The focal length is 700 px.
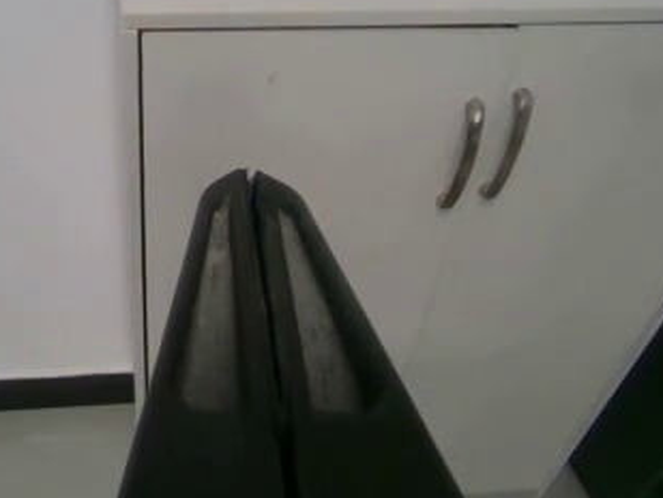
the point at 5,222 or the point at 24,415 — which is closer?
the point at 5,222

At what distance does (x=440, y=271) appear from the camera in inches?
23.25

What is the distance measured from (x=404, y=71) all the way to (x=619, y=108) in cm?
17.6

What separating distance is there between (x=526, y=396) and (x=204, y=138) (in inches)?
19.18

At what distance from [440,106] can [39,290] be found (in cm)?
60.0

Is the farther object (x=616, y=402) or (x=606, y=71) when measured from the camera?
(x=616, y=402)

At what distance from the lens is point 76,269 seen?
0.842m

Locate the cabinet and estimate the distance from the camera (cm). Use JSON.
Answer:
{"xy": [367, 239], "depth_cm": 53.8}

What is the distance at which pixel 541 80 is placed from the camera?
0.492 meters

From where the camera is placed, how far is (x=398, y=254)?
1.836 feet

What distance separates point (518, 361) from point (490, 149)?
279 mm

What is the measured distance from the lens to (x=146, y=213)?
455mm

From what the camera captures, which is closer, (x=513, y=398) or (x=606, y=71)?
(x=606, y=71)

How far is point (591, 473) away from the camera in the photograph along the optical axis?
1075mm

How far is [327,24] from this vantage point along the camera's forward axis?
405 millimetres

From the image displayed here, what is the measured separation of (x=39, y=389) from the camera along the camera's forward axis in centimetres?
95.7

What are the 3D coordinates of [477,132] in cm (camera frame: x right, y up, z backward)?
(9.3, 7.7, -48.4)

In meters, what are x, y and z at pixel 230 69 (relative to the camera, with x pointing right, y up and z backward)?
(-0.059, 0.105, -0.404)
